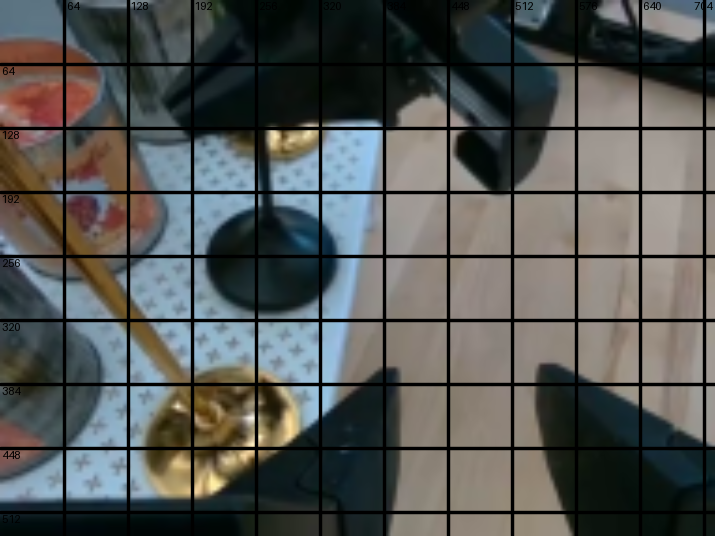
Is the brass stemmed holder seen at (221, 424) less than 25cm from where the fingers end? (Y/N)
Y
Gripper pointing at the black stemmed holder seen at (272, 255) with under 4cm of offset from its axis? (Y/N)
N
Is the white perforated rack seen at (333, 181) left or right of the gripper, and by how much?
Left by 6.3cm
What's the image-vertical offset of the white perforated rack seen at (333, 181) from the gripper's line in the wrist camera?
Up by 1.0cm
